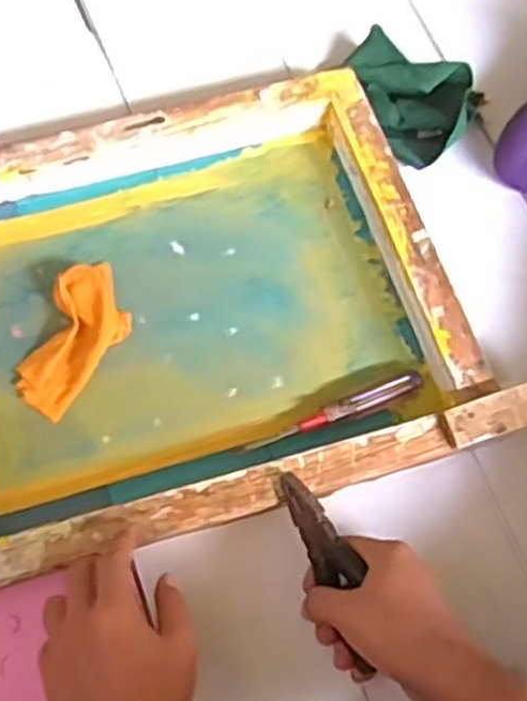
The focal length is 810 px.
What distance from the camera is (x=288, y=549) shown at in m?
0.620

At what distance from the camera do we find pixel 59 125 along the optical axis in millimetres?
743

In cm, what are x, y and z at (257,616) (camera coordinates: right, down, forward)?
(-0.6, 20.3, 61.7)

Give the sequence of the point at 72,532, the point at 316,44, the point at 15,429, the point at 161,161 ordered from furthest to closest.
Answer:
the point at 316,44
the point at 161,161
the point at 15,429
the point at 72,532

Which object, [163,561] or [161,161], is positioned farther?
[161,161]

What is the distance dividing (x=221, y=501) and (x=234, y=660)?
0.402ft

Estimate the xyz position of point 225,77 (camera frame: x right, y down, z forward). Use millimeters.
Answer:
(-38, -260, 780)

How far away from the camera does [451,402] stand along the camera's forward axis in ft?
2.182

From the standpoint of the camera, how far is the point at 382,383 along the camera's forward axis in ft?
2.231

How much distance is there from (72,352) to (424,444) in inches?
11.34

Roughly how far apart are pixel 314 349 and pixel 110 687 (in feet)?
1.066

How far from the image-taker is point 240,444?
25.74 inches

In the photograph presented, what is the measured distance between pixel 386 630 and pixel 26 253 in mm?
427

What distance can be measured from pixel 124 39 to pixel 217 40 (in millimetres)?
90

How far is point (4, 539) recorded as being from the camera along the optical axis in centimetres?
57.7

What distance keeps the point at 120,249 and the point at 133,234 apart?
1.9 centimetres

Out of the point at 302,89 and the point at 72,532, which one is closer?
the point at 72,532

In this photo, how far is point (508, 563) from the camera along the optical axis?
65.2 cm

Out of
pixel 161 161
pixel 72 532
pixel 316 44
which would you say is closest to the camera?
pixel 72 532

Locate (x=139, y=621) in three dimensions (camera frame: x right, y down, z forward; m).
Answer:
(-0.080, 0.173, 0.509)

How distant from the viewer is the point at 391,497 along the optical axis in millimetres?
681

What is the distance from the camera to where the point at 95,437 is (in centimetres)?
64.2
